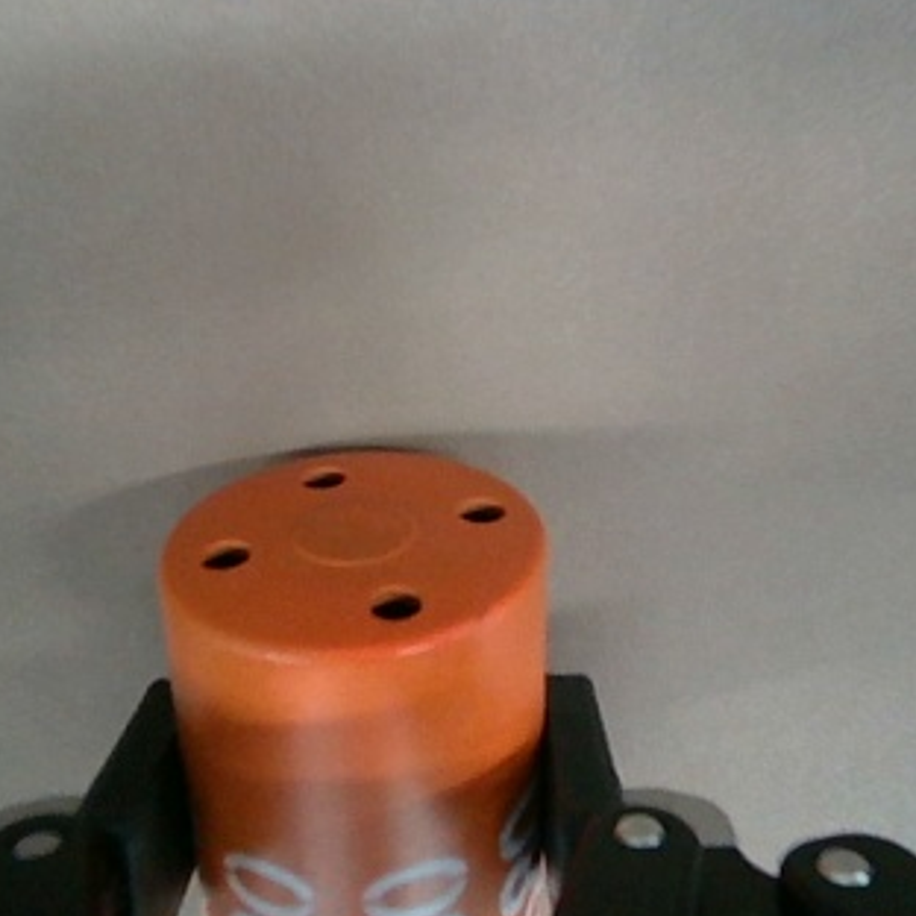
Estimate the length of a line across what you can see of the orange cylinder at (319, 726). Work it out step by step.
Actual size ≈ 4.2 cm
Edge pixels: (181, 728), (542, 725)
Size in pixels = √((542 − 181)² + (728 − 725)²) = 361 px
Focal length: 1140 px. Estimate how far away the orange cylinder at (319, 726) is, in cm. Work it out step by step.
Distance from the camera = focal length × actual size ÷ size in pixels = 1140 × 4.2 ÷ 361 = 13.3 cm
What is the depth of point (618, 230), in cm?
15.2
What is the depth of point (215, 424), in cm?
15.3
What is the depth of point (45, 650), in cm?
16.2
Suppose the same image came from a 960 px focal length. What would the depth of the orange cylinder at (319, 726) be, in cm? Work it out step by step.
Distance from the camera = focal length × actual size ÷ size in pixels = 960 × 4.2 ÷ 361 = 11.2 cm
